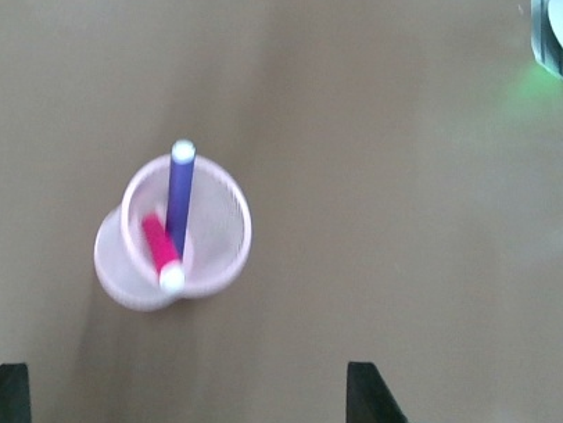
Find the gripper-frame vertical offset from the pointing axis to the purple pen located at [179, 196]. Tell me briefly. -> Offset is 31 mm up.
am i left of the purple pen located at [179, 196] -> No.
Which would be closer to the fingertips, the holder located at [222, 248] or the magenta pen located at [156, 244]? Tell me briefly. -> the magenta pen
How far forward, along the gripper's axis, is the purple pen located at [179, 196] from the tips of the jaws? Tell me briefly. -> About 177 mm.
